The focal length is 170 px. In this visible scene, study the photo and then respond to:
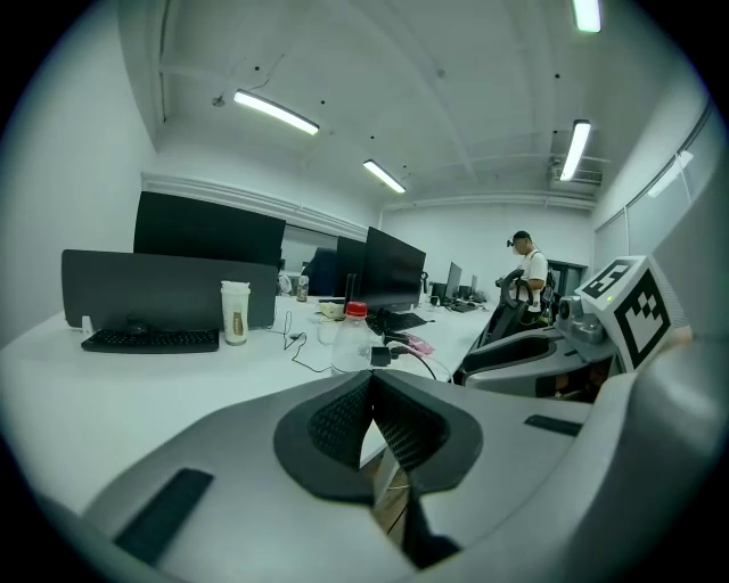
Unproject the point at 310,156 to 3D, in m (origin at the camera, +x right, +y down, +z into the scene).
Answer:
(-1.094, -2.508, 2.718)

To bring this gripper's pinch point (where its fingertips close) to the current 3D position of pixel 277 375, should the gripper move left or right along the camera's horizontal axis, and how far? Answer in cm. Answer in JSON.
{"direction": "left", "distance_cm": 23.3}

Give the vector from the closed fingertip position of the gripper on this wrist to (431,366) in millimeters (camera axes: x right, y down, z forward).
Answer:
(203, 209, 418)

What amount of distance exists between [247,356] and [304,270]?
1076 mm

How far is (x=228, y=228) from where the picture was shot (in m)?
0.534

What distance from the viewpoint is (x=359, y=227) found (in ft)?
12.954

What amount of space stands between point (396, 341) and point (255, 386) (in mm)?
438

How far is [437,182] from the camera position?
3627 millimetres

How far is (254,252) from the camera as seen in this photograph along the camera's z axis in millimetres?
641

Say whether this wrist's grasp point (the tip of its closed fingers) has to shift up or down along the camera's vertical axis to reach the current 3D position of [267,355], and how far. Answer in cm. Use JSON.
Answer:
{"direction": "down", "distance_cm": 14.7}

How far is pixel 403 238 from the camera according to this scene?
14.102ft

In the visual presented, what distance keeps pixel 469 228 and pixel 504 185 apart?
1.236 m

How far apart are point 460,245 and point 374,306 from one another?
3.453 metres

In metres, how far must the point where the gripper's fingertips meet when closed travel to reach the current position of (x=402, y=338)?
0.511

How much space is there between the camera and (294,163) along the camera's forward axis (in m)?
2.699

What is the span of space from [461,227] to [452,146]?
66.80 inches

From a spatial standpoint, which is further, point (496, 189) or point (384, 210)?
point (384, 210)

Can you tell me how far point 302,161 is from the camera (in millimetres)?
2784

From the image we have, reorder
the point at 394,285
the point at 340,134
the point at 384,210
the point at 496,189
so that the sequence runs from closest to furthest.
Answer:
the point at 394,285, the point at 340,134, the point at 496,189, the point at 384,210

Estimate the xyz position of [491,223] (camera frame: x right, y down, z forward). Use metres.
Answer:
(2.614, -1.364, 3.065)

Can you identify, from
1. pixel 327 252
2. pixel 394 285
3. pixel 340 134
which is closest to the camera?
pixel 394 285

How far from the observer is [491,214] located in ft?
10.045

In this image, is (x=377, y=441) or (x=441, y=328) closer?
(x=377, y=441)

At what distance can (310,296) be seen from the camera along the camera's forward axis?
4.526 feet

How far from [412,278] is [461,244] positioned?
3081mm

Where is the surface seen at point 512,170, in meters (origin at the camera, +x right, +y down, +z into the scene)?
(2.897, -2.377, 2.438)

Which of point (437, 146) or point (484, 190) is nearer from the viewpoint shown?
point (437, 146)
